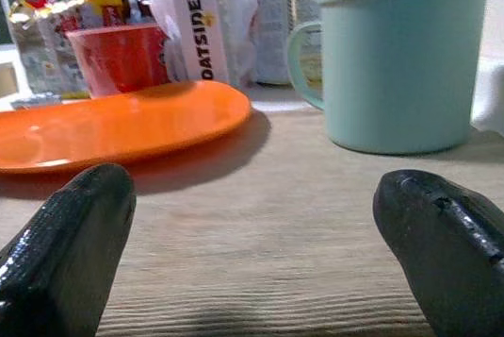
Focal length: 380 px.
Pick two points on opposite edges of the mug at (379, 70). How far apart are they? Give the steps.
Actual size: about 11.1 cm
Endpoints: (291, 80), (476, 61)
Size in pixels = sqrt((476 - 291)^2 + (80 - 61)^2) = 186 px
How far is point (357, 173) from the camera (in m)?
0.179
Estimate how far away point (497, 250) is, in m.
0.061
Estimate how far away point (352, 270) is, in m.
0.112
